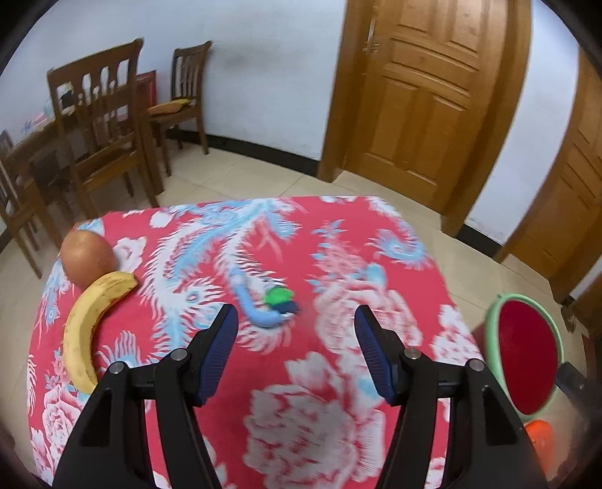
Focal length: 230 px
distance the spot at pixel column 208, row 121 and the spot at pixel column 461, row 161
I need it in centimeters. Around 183.0 cm.
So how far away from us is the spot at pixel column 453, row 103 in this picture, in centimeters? Depth: 91.4 cm.
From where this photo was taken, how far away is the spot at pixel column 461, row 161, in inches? I'd say 43.2 in.
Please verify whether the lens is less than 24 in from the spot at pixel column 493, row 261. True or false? False
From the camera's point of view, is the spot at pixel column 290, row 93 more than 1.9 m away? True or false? False
